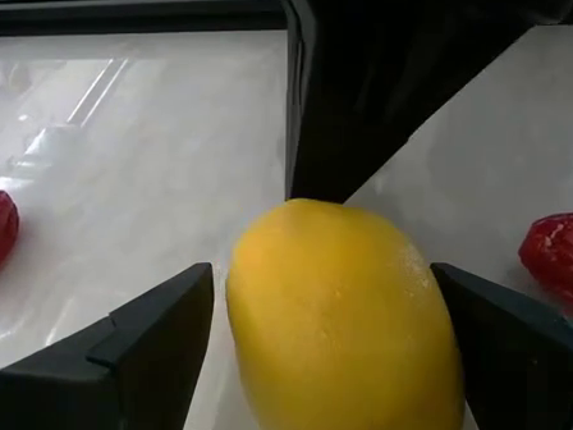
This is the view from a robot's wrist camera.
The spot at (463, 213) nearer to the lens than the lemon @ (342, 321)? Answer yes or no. No
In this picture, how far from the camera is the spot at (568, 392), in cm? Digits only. 6.3
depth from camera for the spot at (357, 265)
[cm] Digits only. 8.8
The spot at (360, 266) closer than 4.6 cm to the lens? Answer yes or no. No
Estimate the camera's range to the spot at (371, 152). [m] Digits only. 0.113
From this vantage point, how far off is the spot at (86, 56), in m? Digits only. 0.248
